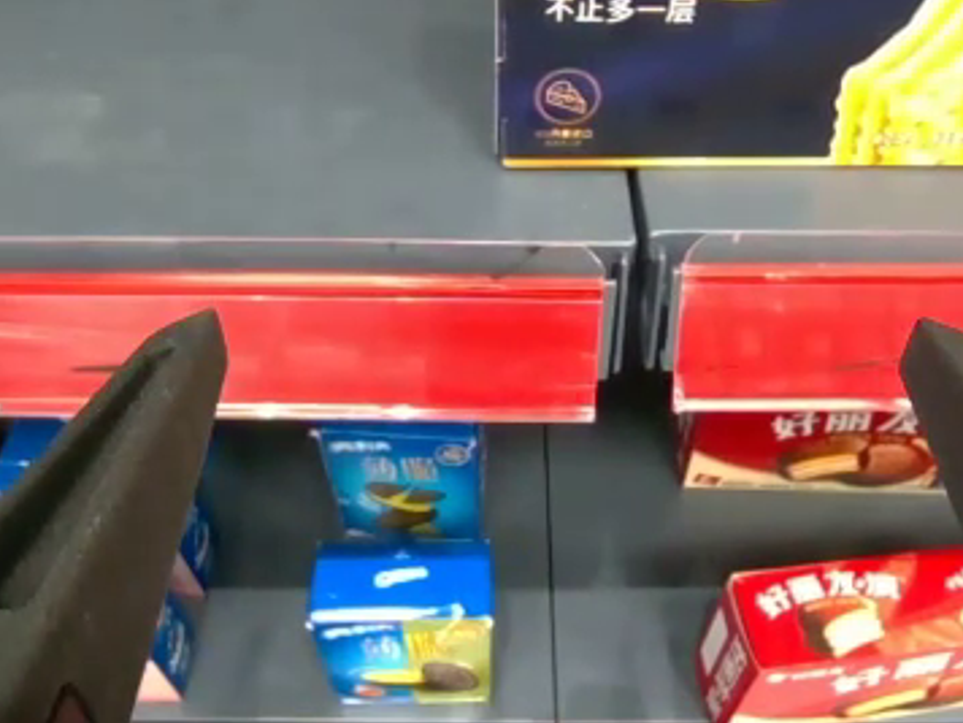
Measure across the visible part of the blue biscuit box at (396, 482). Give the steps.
True span ~ 9.2 cm
Edge pixels: (331, 482), (482, 482)
Span in pixels = 482 - 331 = 151 px
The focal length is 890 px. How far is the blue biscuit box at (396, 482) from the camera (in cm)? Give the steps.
Distance from the camera = focal length * true span / span in pixels = 890 * 9.2 / 151 = 54.2 cm
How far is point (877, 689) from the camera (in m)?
0.508
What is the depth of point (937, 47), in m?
0.220
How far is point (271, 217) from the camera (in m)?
0.236
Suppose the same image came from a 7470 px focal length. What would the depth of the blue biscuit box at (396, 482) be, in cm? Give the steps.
Distance from the camera = focal length * true span / span in pixels = 7470 * 9.2 / 151 = 455.1 cm
